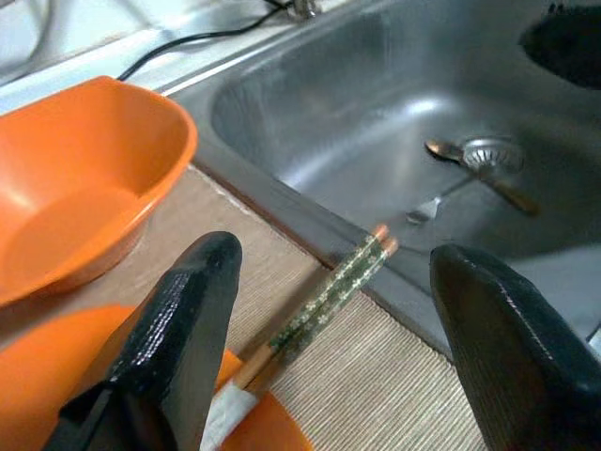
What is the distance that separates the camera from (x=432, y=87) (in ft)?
2.00

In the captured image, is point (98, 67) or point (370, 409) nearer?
point (370, 409)

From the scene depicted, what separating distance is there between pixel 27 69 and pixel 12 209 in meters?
0.19

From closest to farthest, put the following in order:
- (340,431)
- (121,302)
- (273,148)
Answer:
(340,431), (121,302), (273,148)

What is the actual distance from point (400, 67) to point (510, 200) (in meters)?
0.26

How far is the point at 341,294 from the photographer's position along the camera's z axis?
16.3cm

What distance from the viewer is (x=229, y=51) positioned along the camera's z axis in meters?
0.45

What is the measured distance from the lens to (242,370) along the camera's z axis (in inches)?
6.12

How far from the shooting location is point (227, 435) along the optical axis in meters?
0.14

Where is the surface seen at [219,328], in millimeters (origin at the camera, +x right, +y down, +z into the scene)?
(-19, 23, 84)

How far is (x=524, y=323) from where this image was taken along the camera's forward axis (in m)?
0.07

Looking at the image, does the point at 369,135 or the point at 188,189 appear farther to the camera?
the point at 369,135

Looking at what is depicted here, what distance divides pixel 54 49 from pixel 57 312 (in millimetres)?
305

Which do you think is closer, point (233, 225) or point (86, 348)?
point (86, 348)

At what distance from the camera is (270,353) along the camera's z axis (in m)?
0.16

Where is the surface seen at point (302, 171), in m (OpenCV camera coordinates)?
(-0.001, -0.077, 0.532)

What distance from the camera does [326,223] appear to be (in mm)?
233

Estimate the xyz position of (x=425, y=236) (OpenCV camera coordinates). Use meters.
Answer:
(0.146, 0.012, 0.453)

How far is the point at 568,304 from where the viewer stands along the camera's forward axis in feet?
0.55

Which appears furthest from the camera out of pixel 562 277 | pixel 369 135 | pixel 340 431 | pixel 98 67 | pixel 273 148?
pixel 369 135

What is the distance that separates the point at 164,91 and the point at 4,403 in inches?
12.25

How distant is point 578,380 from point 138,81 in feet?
1.52

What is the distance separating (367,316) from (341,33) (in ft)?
1.38
